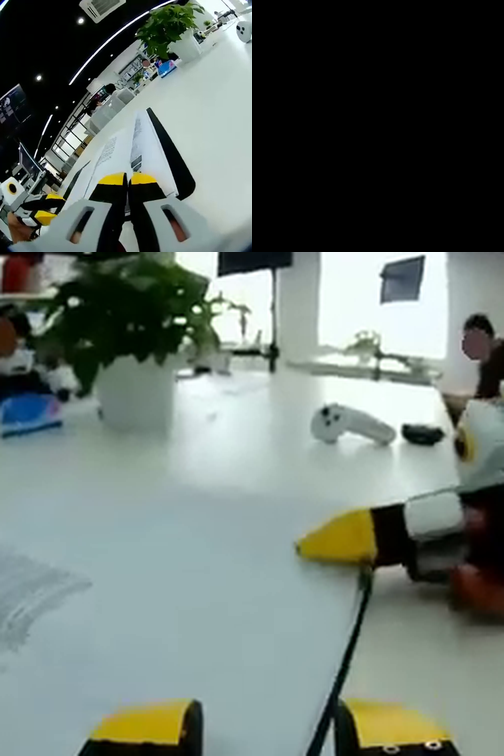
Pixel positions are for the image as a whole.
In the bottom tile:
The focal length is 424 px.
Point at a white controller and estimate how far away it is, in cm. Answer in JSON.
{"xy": [353, 424], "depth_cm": 62.2}
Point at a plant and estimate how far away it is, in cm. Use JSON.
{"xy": [126, 307], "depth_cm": 57.3}
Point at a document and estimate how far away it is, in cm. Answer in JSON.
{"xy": [23, 640], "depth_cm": 18.7}
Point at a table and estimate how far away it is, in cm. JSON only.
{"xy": [242, 450], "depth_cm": 56.7}
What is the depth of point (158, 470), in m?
0.484
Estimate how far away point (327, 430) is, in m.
0.626
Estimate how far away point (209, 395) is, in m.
1.132
